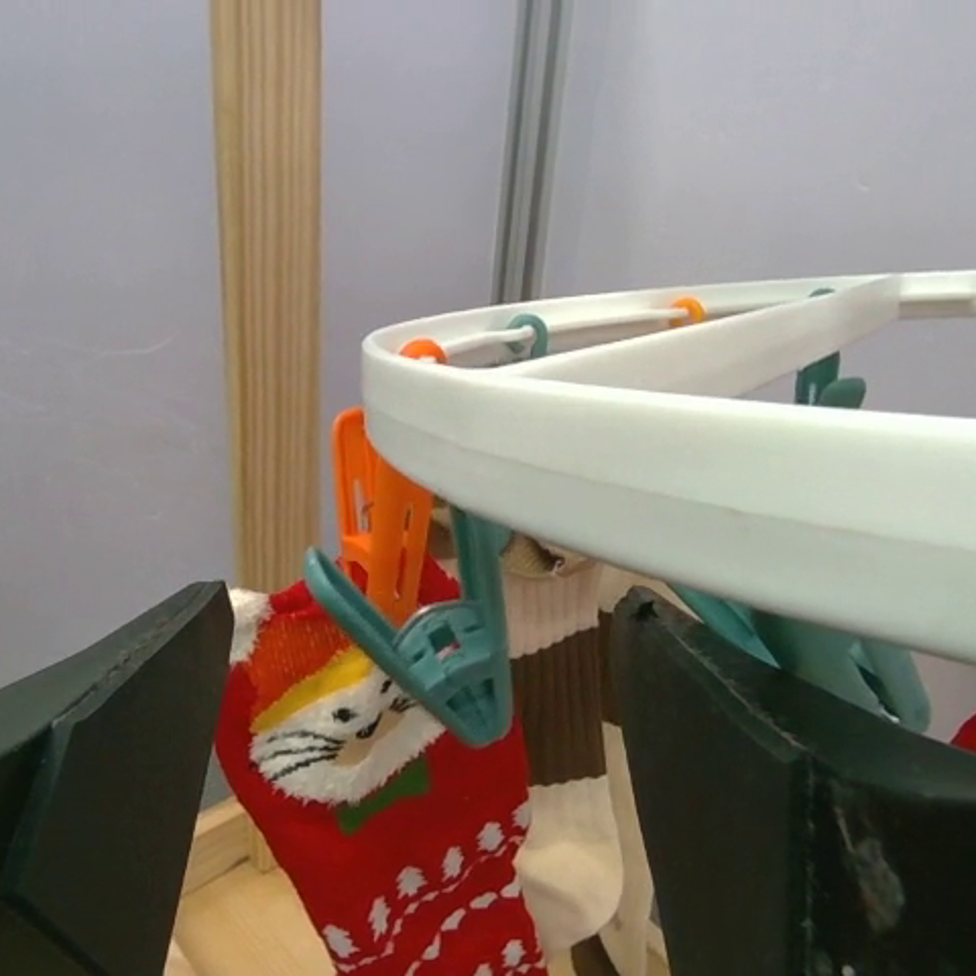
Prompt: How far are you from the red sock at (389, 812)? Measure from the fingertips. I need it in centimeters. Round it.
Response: 12 centimeters

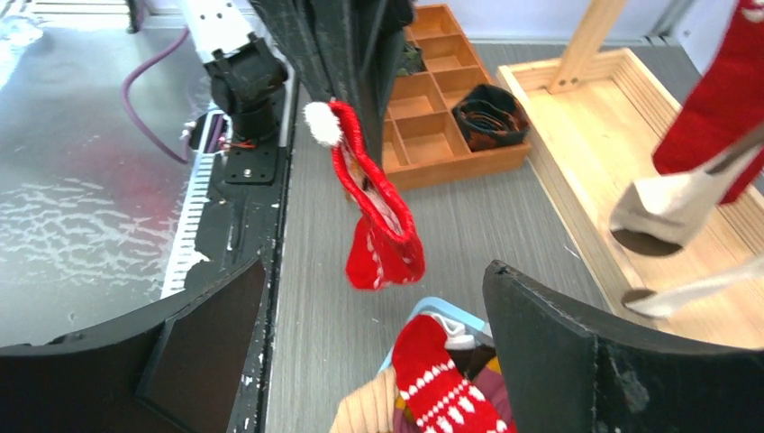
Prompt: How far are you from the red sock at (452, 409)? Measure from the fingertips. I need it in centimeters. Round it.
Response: 24 centimeters

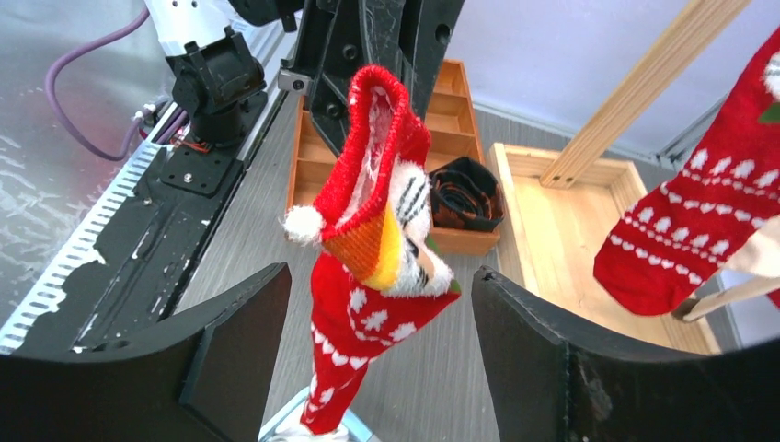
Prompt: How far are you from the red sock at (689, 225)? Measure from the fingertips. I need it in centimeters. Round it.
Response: 29 centimeters

